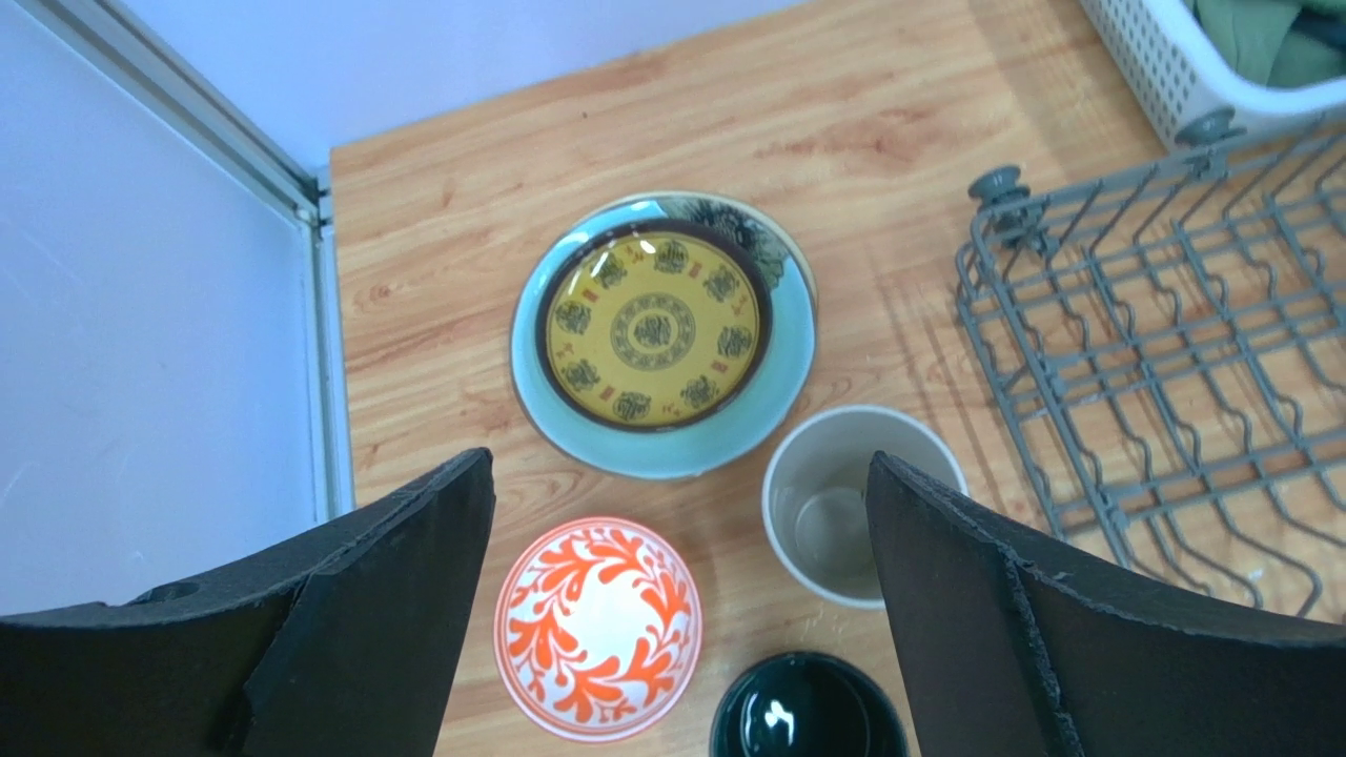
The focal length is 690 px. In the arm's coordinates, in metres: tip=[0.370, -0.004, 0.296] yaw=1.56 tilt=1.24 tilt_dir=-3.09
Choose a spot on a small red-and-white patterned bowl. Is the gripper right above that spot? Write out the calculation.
Small red-and-white patterned bowl: at (600, 602)
Going straight down, the gripper lands at: (758, 582)
Error right in the image ≈ -0.094 m
Error up in the image ≈ -0.013 m
Image right, in the arm's axes = (cos(yaw), sin(yaw)) = (cos(1.56), sin(1.56)) = (0.011, 1.000)
Image up, in the arm's axes = (-sin(yaw), cos(yaw)) = (-1.000, 0.011)
Move = error right * image right + error up * image up = -0.094 * (0.011, 1.000) + (-0.013) * (-1.000, 0.011) = (0.012, -0.094) m
New position = tip + move = (0.370, -0.004) + (0.012, -0.094) = (0.382, -0.098) m
Length of the move = sqrt(0.012^2 + (-0.094)^2) = 0.095 m
Lined up (within 0.02 m)? 0.095 >= 0.02, so no
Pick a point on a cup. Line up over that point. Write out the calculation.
Cup: at (815, 518)
Going straight down, the gripper lands at: (758, 582)
Error right in the image ≈ 0.036 m
Error up in the image ≈ 0.037 m
Image right, in the arm's axes = (cos(yaw), sin(yaw)) = (cos(1.56), sin(1.56)) = (0.011, 1.000)
Image up, in the arm's axes = (-sin(yaw), cos(yaw)) = (-1.000, 0.011)
Move = error right * image right + error up * image up = 0.036 * (0.011, 1.000) + 0.037 * (-1.000, 0.011) = (-0.037, 0.036) m
New position = tip + move = (0.370, -0.004) + (-0.037, 0.036) = (0.333, 0.032) m
Length of the move = sqrt((-0.037)^2 + 0.036^2) = 0.052 m
Lined up before moving (within 0.02 m)? 0.052 >= 0.02, so no
